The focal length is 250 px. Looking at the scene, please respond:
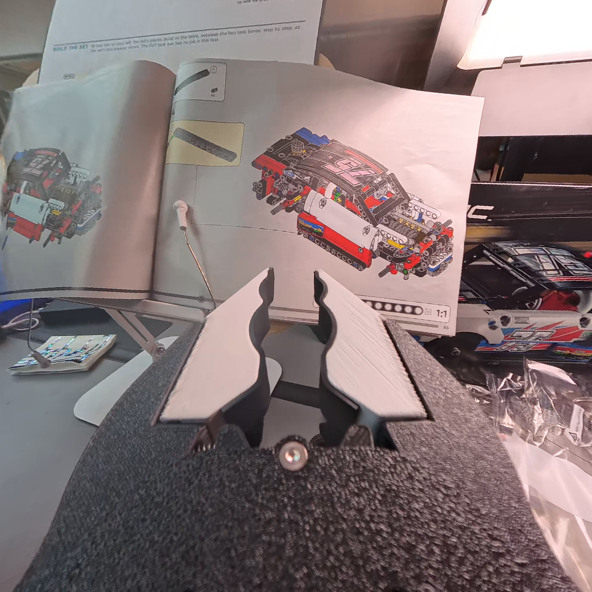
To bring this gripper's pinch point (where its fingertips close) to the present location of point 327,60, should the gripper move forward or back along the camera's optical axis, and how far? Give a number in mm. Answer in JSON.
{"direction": "forward", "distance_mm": 41}

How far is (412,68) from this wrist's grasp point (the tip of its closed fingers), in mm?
199

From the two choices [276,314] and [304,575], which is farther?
[276,314]

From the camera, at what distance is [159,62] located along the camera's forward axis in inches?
8.72

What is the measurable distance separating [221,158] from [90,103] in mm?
128

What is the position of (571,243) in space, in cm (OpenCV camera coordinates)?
(25.9, -5.0, 23.3)

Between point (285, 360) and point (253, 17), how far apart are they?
1.252ft

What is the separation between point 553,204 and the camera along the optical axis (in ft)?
0.754

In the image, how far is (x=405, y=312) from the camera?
0.200 metres

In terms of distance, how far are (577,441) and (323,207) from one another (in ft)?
0.995

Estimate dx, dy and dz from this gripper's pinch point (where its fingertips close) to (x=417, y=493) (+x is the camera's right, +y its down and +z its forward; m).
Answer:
(0.023, 0.051, -0.106)

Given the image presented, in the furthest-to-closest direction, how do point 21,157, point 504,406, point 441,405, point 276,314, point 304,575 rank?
point 504,406, point 21,157, point 276,314, point 441,405, point 304,575

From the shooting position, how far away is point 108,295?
0.184 metres

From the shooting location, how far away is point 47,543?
0.144ft

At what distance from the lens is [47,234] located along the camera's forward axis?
195 mm

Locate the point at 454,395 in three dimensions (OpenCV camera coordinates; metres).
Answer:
(0.044, 0.027, 0.068)

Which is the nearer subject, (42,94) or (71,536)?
(71,536)

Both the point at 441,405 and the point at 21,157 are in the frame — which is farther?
the point at 21,157

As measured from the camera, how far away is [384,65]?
202 millimetres

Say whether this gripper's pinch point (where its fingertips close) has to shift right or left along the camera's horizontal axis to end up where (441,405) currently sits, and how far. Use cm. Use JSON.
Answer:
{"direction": "right", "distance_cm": 3.8}

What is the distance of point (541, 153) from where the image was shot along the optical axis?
0.887 ft

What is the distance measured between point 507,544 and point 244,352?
0.069 metres

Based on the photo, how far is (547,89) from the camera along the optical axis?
0.240 metres

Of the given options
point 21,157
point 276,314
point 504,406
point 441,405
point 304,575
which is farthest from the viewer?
point 504,406

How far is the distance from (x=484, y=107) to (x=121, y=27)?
365 millimetres

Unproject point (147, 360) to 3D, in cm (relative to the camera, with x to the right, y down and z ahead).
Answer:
(-22.6, 9.8, 37.8)
